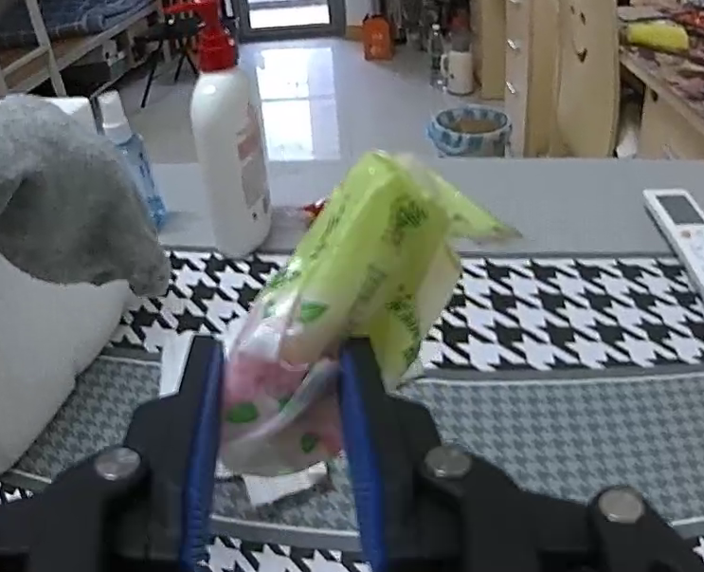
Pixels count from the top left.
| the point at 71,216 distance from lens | 0.167 meters |
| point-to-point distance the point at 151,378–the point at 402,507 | 0.303 meters |
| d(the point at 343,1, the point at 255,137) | 3.680 meters |
